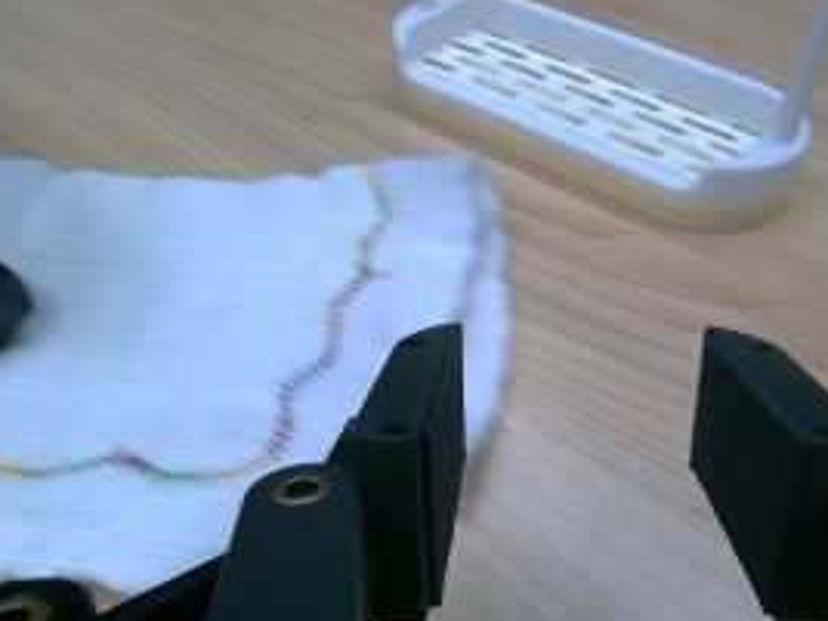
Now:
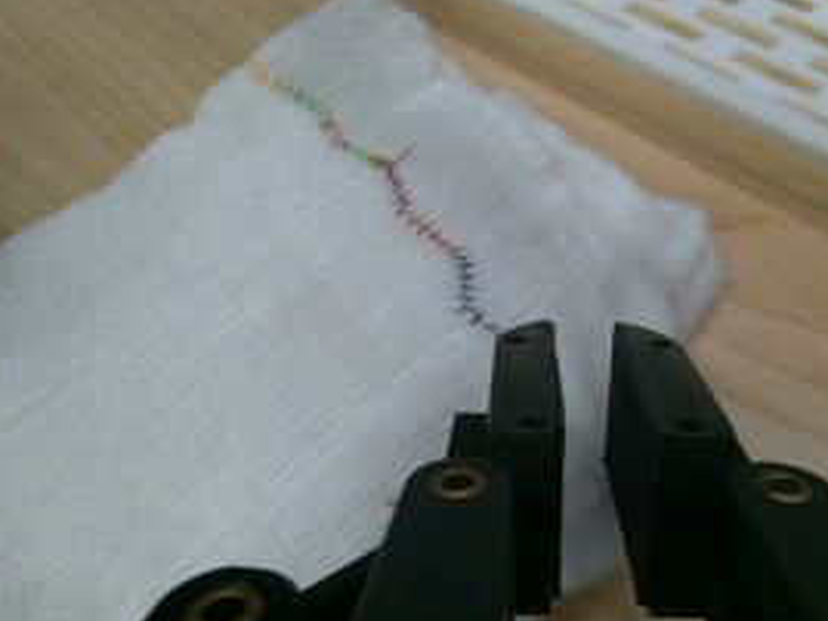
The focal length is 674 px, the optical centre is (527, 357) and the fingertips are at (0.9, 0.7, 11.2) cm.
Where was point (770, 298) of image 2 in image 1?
[635, 276]
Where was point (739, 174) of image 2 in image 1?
[615, 206]
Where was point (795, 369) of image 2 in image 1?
[649, 313]
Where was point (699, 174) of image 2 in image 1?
[588, 206]
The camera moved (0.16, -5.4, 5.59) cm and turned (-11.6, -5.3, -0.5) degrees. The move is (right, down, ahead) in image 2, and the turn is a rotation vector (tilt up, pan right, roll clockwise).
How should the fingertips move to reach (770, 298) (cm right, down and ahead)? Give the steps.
In image 1: (635, 276)
Lens distortion: small
Without the rotation = (635, 276) rotated by (11.6, 5.3, 0.5) degrees = (708, 130)
Parallax in y = 130 - 298 = -168 px
Pixels from centre = 130 - 357 = -227 px
Depth = (focal length * move down - pixels from centre * move ahead) / parallax = (674 * (-5.4) - (-227) * 5.59) / (-168) = (-3639.6 - (-1268.93)) / (-168) = -2370.67 / (-168) = 14.1 cm
Right of the camera = (x - centre x) * depth / focal length = (770 - 527) * 14.1 / 674 = 5.1 cm
Down from the camera = (y - centre y) * depth / focal length = (298 - 357) * 14.1 / 674 = -1.2 cm
Offset = (right, down, depth) - fingertips = (5.1, -1.2, 14.1) - (0.9, 0.7, 11.2) = (4.2, -1.9, 2.9) cm
Between the fingers? no
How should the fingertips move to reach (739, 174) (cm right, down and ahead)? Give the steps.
In image 1: (615, 206)
Lens distortion: small
Without the rotation = (615, 206) rotated by (11.6, 5.3, 0.5) degrees = (690, 51)
Parallax in y = 51 - 174 = -123 px
Pixels from centre = 51 - 357 = -306 px
Depth = (focal length * move down - pixels from centre * move ahead) / parallax = (674 * (-5.4) - (-306) * 5.59) / (-123) = (-3639.6 - (-1710.54)) / (-123) = -1929.06 / (-123) = 15.7 cm
Right of the camera = (x - centre x) * depth / focal length = (739 - 527) * 15.7 / 674 = 4.9 cm
Down from the camera = (y - centre y) * depth / focal length = (174 - 357) * 15.7 / 674 = -4.3 cm
Offset = (right, down, depth) - fingertips = (4.9, -4.3, 15.7) - (0.9, 0.7, 11.2) = (4.0, -5.0, 4.5) cm
Between the fingers? no
